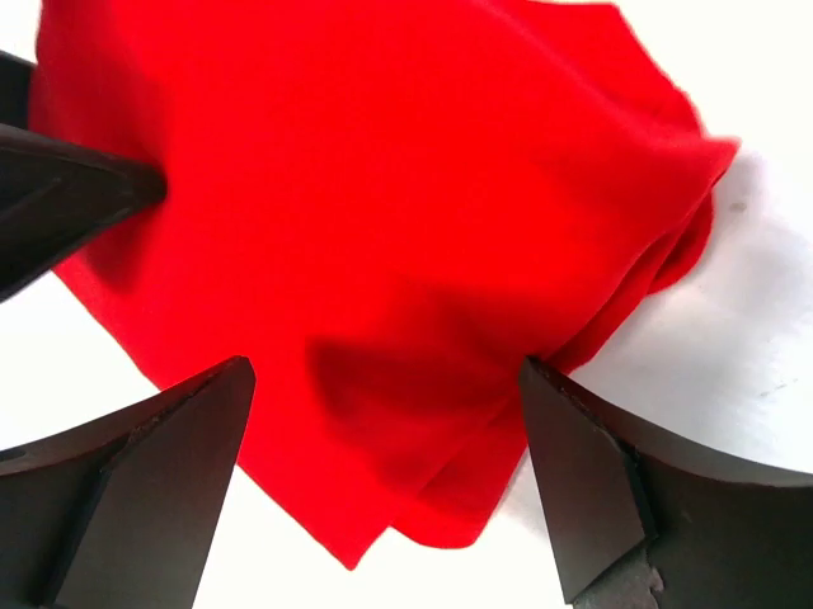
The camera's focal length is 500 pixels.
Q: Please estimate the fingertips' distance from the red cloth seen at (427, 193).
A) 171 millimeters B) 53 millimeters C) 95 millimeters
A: B
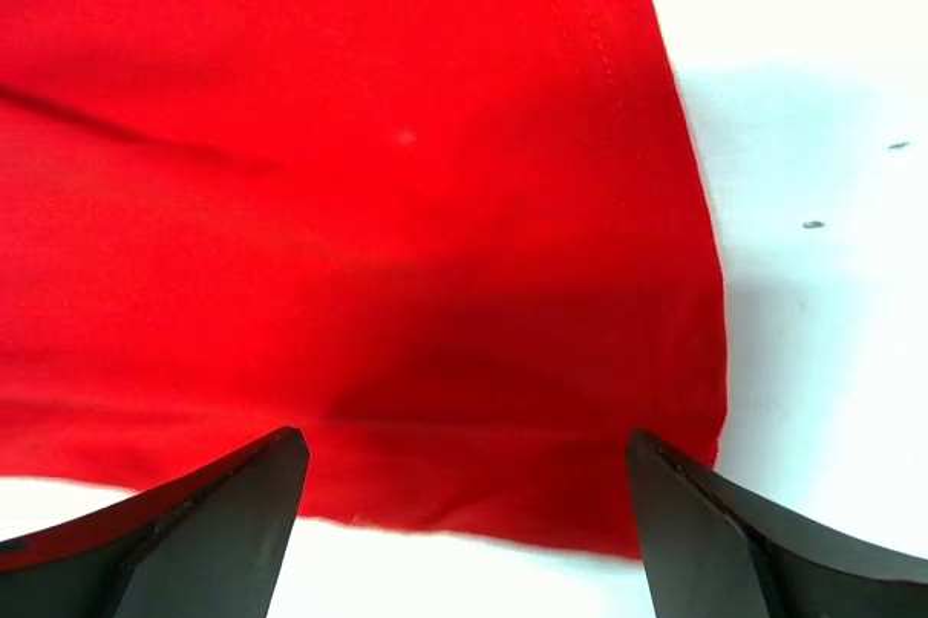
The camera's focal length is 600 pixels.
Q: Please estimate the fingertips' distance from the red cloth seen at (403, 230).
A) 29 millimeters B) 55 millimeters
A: B
